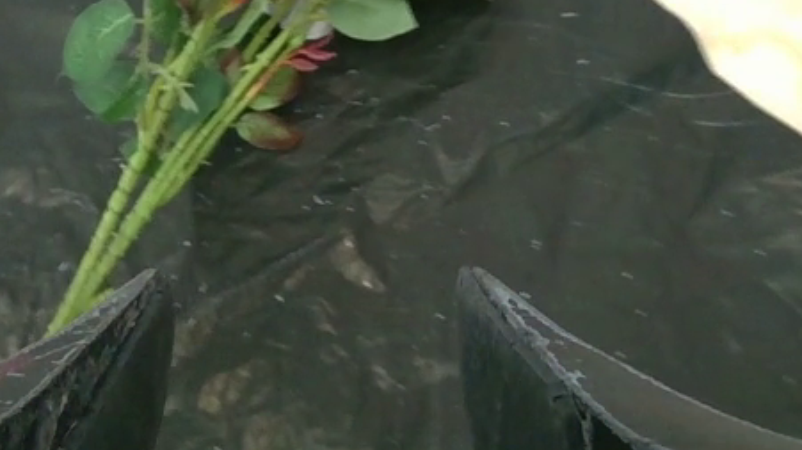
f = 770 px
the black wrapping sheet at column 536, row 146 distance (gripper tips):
221mm
